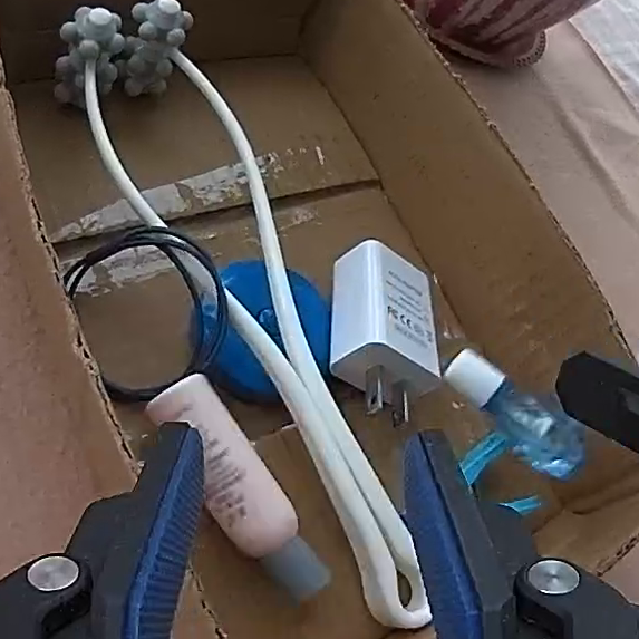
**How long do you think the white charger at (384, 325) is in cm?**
5.6 cm

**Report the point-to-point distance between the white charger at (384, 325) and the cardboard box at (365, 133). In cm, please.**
11.5 cm

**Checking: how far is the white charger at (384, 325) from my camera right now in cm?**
21.6 cm

